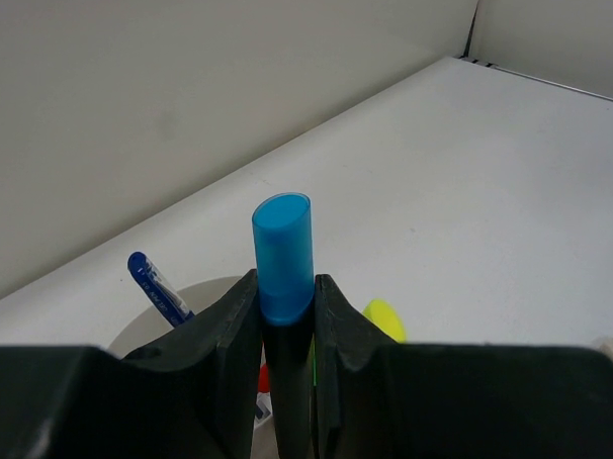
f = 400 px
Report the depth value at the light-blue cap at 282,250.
108 mm
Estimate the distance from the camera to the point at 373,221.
420 mm
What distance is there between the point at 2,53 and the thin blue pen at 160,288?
226 mm
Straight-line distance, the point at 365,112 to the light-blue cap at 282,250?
529 mm
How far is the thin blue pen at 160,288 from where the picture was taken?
169 mm
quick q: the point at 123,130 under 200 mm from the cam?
No
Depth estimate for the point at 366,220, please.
421 mm
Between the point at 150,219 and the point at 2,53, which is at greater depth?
The point at 150,219
